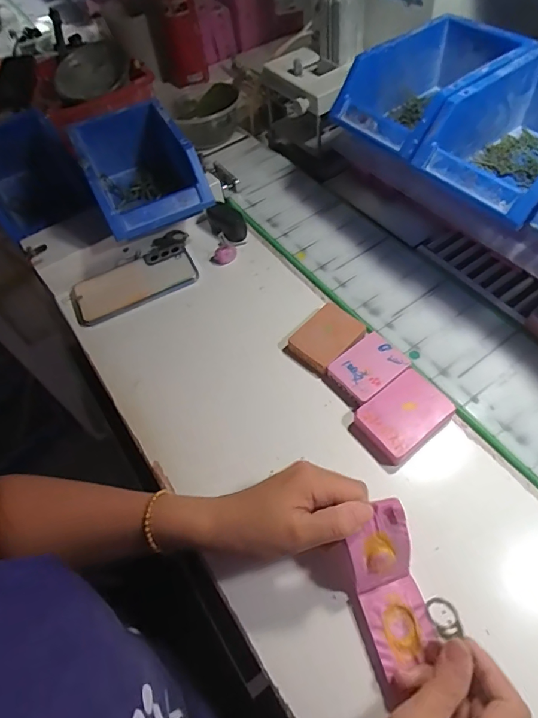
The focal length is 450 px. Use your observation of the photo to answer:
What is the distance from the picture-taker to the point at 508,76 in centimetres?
39.9

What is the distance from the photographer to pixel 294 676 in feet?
1.092

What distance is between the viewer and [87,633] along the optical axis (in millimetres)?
268

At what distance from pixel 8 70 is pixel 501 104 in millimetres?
782

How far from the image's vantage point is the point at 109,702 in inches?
9.88

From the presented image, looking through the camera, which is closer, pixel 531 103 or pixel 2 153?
pixel 531 103

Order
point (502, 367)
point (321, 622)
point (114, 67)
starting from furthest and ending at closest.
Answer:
1. point (114, 67)
2. point (502, 367)
3. point (321, 622)

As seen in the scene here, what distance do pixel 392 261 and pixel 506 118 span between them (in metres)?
0.185

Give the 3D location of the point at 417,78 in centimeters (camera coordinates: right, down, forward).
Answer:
(17.3, -32.7, 50.0)

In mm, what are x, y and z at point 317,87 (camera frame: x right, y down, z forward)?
(67, -374, 596)

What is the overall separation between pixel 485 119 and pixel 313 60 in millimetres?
314

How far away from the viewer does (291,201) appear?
0.598 meters

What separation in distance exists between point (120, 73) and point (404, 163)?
0.572m

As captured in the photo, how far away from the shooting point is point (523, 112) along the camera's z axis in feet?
1.506

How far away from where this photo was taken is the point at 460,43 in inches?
18.85

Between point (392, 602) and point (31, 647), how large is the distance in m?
0.237

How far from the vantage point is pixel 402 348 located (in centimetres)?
45.9

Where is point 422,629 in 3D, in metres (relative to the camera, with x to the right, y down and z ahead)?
(0.112, 0.195, 0.329)

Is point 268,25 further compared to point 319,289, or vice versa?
point 268,25

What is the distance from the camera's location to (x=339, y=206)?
60.6 cm

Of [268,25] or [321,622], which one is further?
[268,25]

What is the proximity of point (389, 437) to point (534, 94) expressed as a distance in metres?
0.386

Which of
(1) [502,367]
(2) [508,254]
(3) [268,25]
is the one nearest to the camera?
(2) [508,254]
